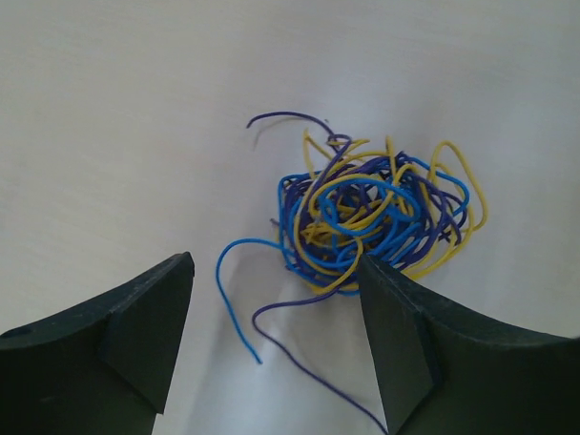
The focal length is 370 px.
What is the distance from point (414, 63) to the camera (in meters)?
0.208

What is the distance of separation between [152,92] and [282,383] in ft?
0.603

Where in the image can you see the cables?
[367,215]

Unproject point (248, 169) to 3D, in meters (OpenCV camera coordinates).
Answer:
(-0.024, -0.027, 0.211)

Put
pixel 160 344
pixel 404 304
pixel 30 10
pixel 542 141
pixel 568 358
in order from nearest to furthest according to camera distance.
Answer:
pixel 568 358 < pixel 404 304 < pixel 160 344 < pixel 542 141 < pixel 30 10

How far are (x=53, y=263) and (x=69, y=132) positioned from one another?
8.1 cm

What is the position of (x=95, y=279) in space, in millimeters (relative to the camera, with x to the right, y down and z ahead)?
(-112, 36, 213)

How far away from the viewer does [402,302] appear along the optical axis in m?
0.095

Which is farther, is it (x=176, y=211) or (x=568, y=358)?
(x=176, y=211)

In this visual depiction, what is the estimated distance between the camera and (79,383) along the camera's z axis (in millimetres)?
71

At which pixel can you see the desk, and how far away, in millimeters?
(95, 100), 230 millimeters

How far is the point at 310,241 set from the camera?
0.574 ft

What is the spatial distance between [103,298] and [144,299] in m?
0.010

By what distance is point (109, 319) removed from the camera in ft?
0.275

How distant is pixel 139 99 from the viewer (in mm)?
226

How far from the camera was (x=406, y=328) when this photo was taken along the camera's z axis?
0.092 m

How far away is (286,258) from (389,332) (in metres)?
0.096

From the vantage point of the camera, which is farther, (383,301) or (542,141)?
(542,141)

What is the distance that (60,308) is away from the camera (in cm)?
21.3
